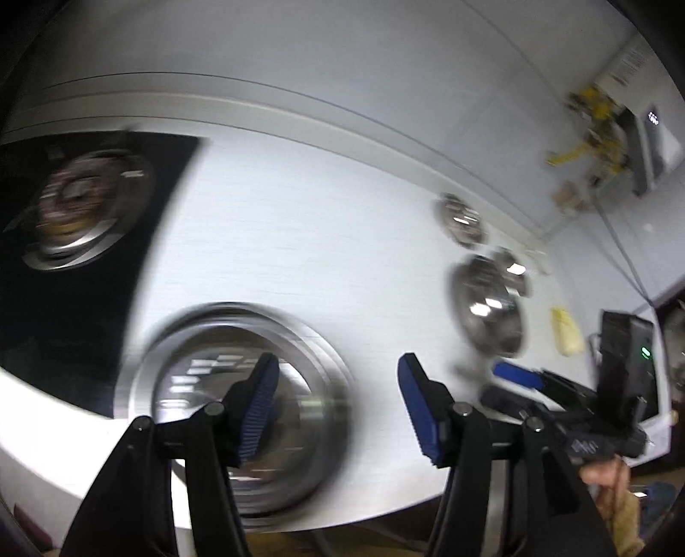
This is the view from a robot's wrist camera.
Can you measure the spot at (396,118) to the spot at (421,275), in centimetres? Just the number.
=> 28.6
distance from camera to the spot at (476,307), in centimetres? Just the number.
=> 43.3
In the actual world, the spot at (368,485) is how far from the spot at (476,307), in centimetres? Just the number.
=> 35.1
Please give distance of the spot at (450,320) from the spot at (193,282). I need it in centimetres. Just the number.
=> 37.3
camera to the spot at (318,366) distance pls
I need it in centimetres. Just the number.
=> 26.3
Depth to the spot at (368,485), please. I need it in centimetres. Just the number.
=> 22.3
